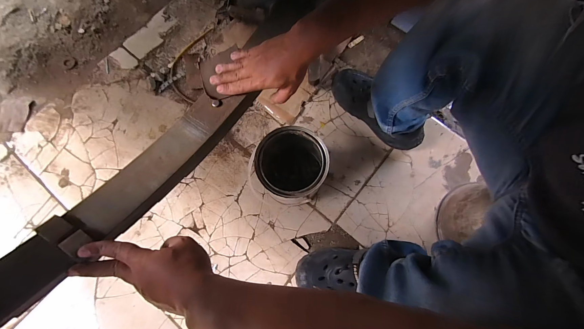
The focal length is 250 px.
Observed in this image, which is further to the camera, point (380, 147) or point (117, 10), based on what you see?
point (117, 10)

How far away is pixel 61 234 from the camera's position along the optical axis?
295 millimetres

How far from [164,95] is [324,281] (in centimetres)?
63.7

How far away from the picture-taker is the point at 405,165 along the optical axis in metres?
0.640

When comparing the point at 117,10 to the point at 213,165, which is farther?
the point at 117,10

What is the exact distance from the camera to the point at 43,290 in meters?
0.268

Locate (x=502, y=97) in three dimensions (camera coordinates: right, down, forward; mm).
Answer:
(257, -82, 300)

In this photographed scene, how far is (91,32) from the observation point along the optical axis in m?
0.735

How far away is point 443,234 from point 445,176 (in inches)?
5.81

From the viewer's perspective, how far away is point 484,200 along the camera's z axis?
498 mm

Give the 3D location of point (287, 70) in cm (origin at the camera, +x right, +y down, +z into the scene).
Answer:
(-0.6, -14.2, 37.2)

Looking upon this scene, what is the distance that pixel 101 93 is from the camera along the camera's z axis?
2.256 ft

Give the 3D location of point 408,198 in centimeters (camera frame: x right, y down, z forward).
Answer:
(29.4, 8.5, 62.1)

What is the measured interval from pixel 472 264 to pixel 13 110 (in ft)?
3.380

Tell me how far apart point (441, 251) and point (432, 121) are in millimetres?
537

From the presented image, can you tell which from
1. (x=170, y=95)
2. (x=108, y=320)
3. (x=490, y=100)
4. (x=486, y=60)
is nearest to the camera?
(x=486, y=60)

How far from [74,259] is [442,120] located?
794 millimetres

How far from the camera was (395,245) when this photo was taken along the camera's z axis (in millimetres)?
460

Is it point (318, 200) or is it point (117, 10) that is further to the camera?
point (117, 10)

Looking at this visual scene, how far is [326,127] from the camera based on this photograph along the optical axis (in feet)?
2.224

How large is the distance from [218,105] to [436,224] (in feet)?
1.851

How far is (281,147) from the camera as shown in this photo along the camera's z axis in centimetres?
62.0

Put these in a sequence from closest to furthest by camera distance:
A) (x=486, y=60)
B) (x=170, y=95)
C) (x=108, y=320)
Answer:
(x=486, y=60) < (x=108, y=320) < (x=170, y=95)
